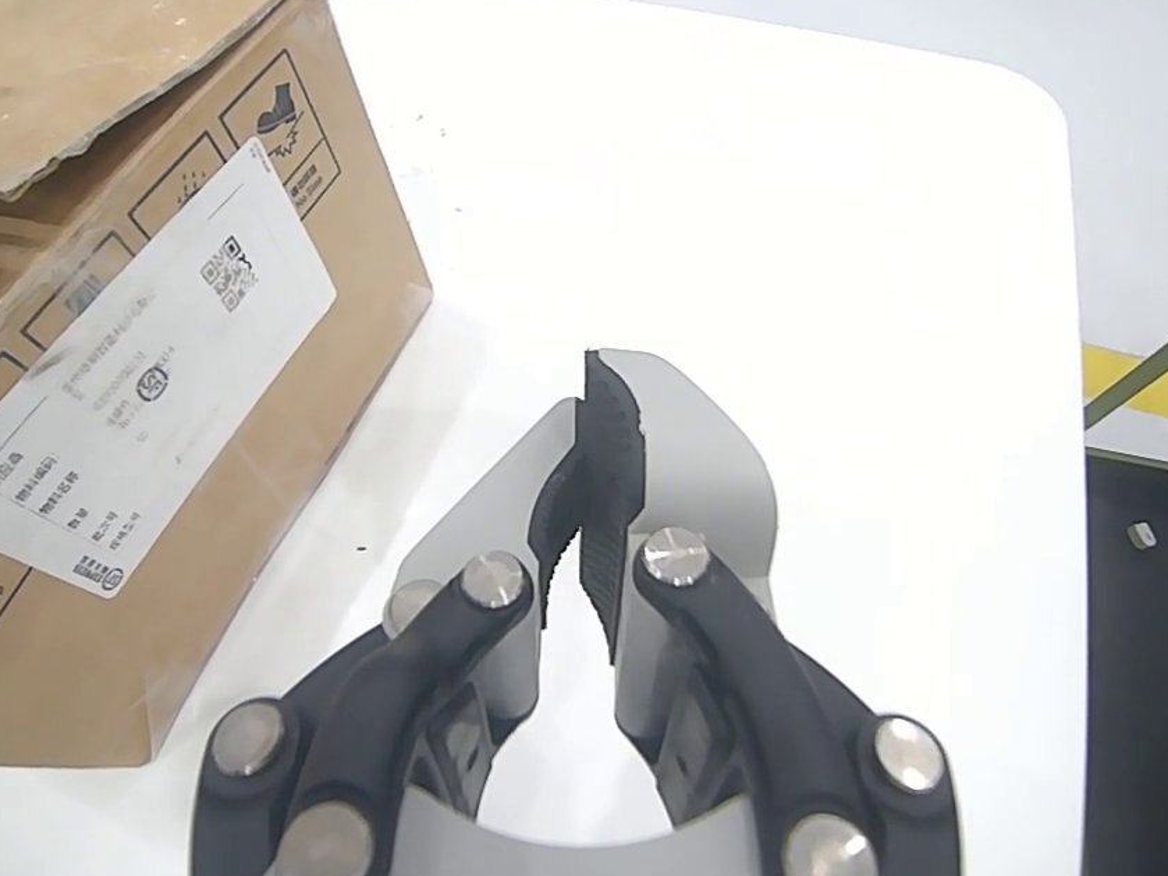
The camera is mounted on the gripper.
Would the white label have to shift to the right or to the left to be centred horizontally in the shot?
right
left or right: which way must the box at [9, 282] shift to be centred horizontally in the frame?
right
